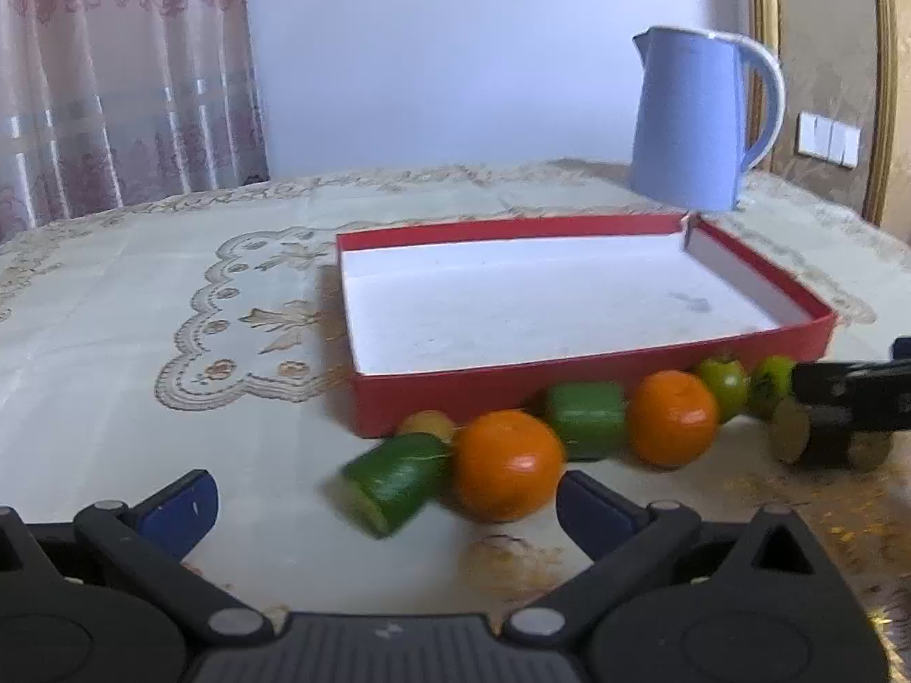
1. To reach the blue kettle, which way would the embroidered cream cloth located at 117,352 need to slide across the image, right or left?
Right
2. From what you can see, is the green chunk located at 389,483 narrow enough to fit between fingers opened to 40 mm?
Yep
3. To bring the green chunk to the blue kettle, should the robot move it toward the left or the right side of the image?
Right
4. The embroidered cream cloth located at 117,352 won't move. To reach it, does the blue kettle go up or down in the image?
Down
5. would the embroidered cream cloth located at 117,352 travel farther from the camera or closer to it on its way to the green chunk?
Closer
